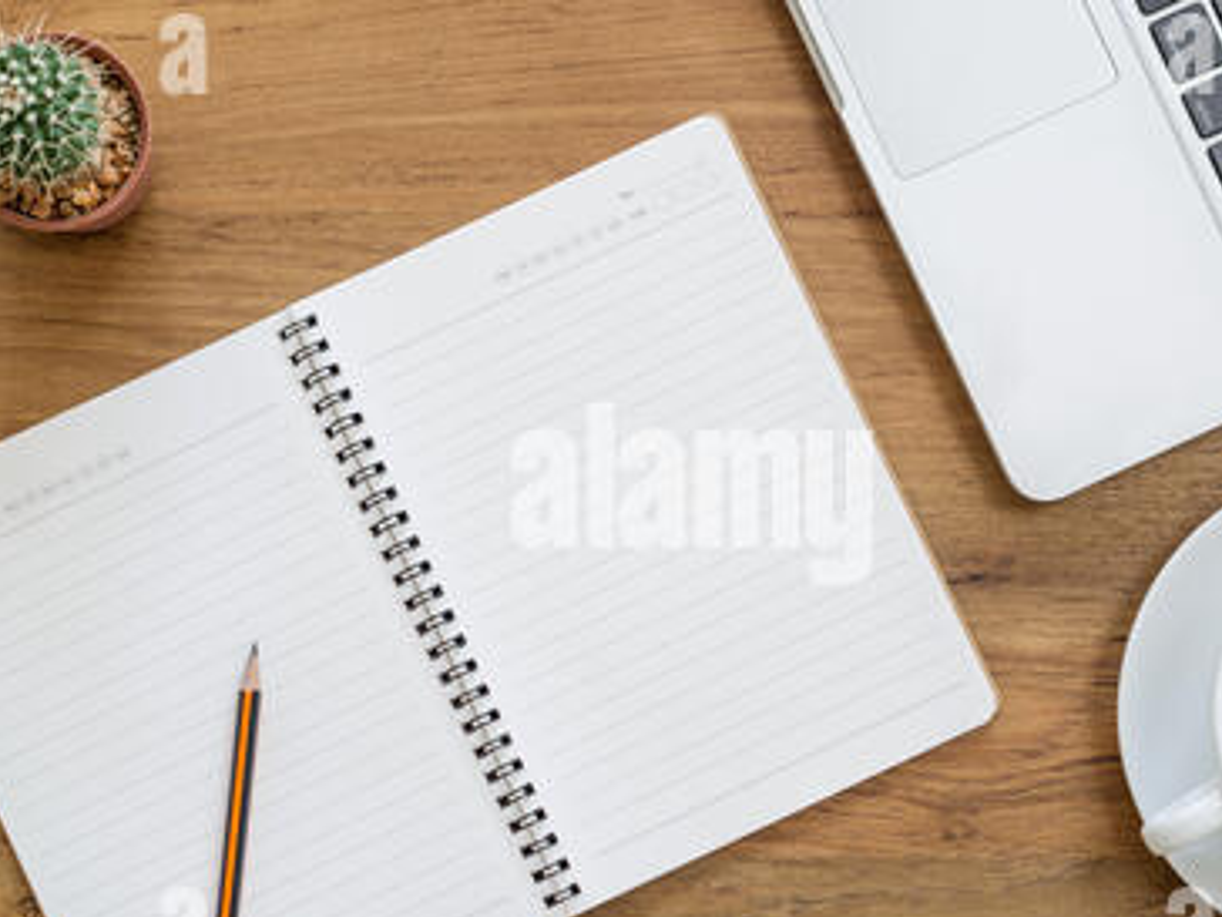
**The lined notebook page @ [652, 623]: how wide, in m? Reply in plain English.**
The span of the lined notebook page @ [652, 623] from edge to edge is 0.140 m.

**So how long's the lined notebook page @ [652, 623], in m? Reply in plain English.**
The real-world length of the lined notebook page @ [652, 623] comes to approximately 0.212 m.

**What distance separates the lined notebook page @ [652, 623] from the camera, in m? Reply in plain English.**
Seen from the camera, the lined notebook page @ [652, 623] lies at a depth of 0.728 m.

